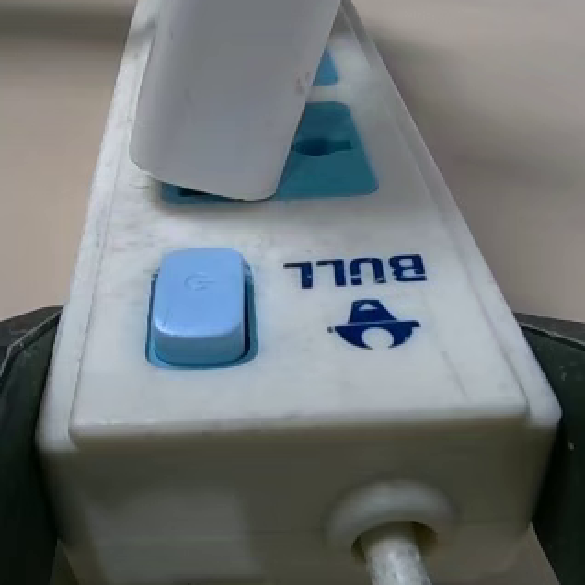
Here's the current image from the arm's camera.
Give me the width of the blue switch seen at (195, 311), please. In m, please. I'd put it at 0.011 m.
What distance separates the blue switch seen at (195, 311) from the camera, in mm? Estimated at 81 mm.
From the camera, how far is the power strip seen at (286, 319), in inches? Depth: 3.4 in.
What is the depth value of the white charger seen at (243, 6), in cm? That's 8.9 cm.
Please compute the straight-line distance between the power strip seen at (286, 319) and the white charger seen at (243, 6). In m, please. Approximately 0.039 m.
